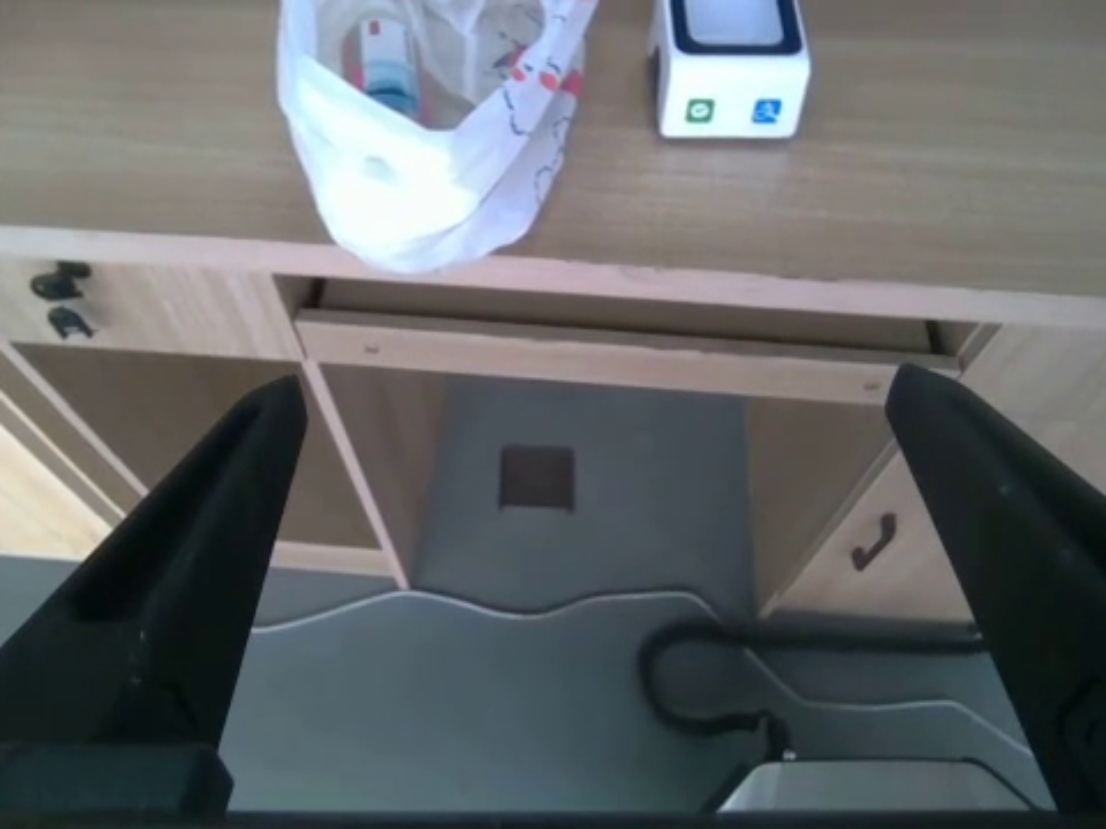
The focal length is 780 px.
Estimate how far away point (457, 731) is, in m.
1.015
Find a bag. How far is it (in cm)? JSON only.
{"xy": [427, 194], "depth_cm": 41.1}
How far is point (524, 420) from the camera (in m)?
1.272
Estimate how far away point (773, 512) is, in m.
1.040
